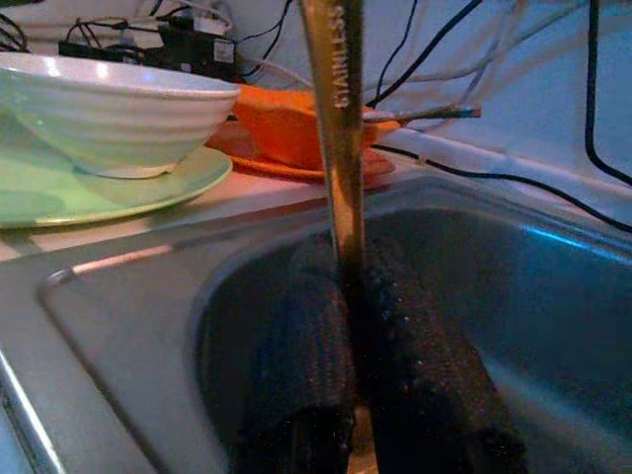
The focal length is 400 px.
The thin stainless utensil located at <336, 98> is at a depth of 67 millimeters.
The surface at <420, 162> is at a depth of 505 millimeters.
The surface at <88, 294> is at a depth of 143 millimeters.
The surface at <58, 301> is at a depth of 137 millimeters.
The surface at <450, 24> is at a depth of 404 millimeters.
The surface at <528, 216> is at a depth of 382 millimeters.
